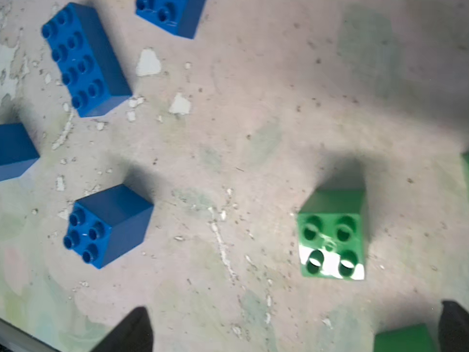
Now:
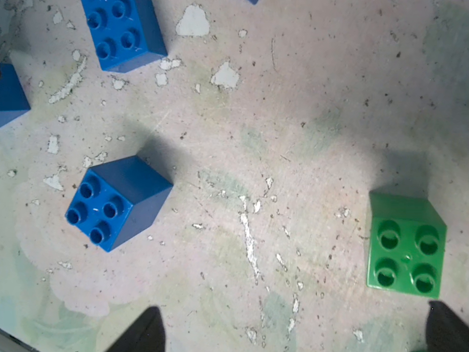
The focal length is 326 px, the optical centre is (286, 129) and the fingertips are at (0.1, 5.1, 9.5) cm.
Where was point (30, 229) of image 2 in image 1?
[54, 256]
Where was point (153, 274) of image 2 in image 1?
[151, 284]
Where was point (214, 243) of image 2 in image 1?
[193, 252]
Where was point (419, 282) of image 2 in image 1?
[342, 267]
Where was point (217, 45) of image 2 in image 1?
[169, 79]
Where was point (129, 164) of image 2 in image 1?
[116, 192]
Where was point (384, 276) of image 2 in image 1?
[313, 266]
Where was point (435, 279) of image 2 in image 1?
[356, 263]
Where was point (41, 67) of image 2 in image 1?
[42, 121]
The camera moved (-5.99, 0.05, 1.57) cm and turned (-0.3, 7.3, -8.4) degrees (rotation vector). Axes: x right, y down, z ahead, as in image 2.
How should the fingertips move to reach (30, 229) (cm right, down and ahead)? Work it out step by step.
Same point in image 1: (54, 256)
Lens distortion: small
With the camera's turn undone = (54, 256) rotated by (0.3, -7.3, 8.4) degrees = (-33, 226)
Parallax in x = -33 - 30 = -63 px
Pixels from centre = -33 - 286 = -319 px
Depth = (focal length × move right - pixels from centre × move ahead) / parallax = (326 × (-5.99) - (-319) × 1.57) / (-63) = (-1952.74 - (-500.83)) / (-63) = -1451.91 / (-63) = 23.0 cm
Right of the camera ≈ -18.2 cm
Down from the camera ≈ 6.5 cm
From the fingertips = (right, down, depth) - fingertips = (-18.2, 6.5, 23.0) - (0.1, 5.1, 9.5) = (-18.3, 1.4, 13.5) cm
Between the fingers? no
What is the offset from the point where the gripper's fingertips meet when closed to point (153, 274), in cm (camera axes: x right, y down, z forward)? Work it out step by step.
Same point in image 1: (151, 284)
Lens distortion: small
With the camera's turn undone = (151, 284) rotated by (0.3, -7.3, 8.4) degrees = (77, 267)
Parallax in x = 77 - 153 = -76 px
Pixels from centre = 77 - 286 = -209 px
Depth = (focal length × move right - pixels from centre × move ahead) / parallax = (326 × (-5.99) - (-209) × 1.57) / (-76) = (-1952.74 - (-328.13)) / (-76) = -1624.61 / (-76) = 21.4 cm
Right of the camera ≈ -8.7 cm
Down from the camera ≈ 8.8 cm
From the fingertips = (right, down, depth) - fingertips = (-8.7, 8.8, 21.4) - (0.1, 5.1, 9.5) = (-8.8, 3.7, 11.9) cm
Between the fingers? no
